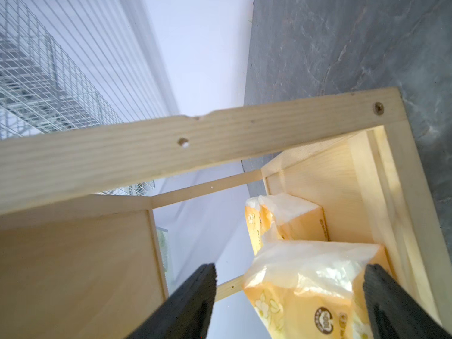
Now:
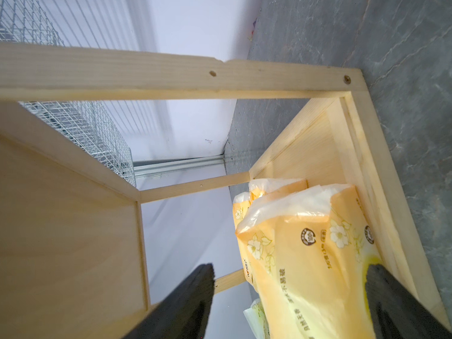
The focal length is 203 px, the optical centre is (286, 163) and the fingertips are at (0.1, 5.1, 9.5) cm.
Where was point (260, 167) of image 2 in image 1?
[271, 170]
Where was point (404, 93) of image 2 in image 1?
[439, 54]
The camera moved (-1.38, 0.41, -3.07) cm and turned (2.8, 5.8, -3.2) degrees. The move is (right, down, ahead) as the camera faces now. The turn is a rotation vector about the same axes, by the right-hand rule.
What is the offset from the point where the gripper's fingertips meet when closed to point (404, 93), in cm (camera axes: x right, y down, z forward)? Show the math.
Match in image 1: (439, 54)
Lens distortion: small
Without the rotation = (439, 54) rotated by (-2.8, -5.8, 3.2) degrees = (411, 80)
Disparity in y = 80 − 93 = -13 px
Pixels from centre = 80 − 163 = -83 px
Depth = (focal length × move down − pixels from centre × move ahead) / disparity = (203 × 0.41 − (-83) × (-3.07)) / (-13) = (83.23 − 254.81) / (-13) = -171.58 / (-13) = 13.2 cm
Right of the camera ≈ 7.6 cm
Down from the camera ≈ -4.2 cm
From the fingertips = (right, down, depth) − fingertips = (7.6, -4.2, 13.2) − (0.1, 5.1, 9.5) = (7.5, -9.3, 3.7) cm
Between the fingers? no
